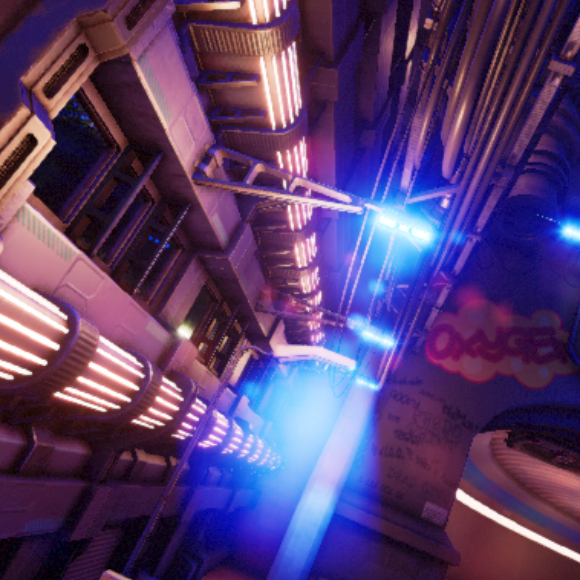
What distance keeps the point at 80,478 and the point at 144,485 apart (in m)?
2.02

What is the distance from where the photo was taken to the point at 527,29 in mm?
5721

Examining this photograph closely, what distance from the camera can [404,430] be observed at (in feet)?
65.4

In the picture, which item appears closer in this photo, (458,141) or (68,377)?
(68,377)

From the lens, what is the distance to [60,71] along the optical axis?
416 cm

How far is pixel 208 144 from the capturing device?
6953 mm

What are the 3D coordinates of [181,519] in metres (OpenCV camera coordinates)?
(-2.44, 5.38, 11.85)

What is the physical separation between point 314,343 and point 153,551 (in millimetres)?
8585

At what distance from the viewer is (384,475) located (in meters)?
19.4

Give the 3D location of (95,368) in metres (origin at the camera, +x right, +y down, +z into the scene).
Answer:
(-1.94, 0.82, 5.41)

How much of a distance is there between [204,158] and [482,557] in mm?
50547

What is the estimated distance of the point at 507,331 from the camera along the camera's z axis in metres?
21.1

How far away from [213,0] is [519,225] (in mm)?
17895

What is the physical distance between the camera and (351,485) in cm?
1938

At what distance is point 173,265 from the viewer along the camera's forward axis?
855 centimetres

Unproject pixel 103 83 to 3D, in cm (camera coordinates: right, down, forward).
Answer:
(-186, -211, 548)

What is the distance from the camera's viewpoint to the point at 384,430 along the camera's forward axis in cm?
2006

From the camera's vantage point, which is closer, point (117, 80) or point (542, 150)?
point (117, 80)

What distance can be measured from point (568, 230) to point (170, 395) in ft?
50.6

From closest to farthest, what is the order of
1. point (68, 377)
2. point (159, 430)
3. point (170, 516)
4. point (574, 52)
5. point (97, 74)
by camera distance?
1. point (68, 377)
2. point (97, 74)
3. point (574, 52)
4. point (159, 430)
5. point (170, 516)

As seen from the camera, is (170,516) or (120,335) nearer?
(120,335)

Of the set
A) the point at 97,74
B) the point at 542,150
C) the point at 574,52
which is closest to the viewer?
the point at 97,74

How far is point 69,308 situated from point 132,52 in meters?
2.42
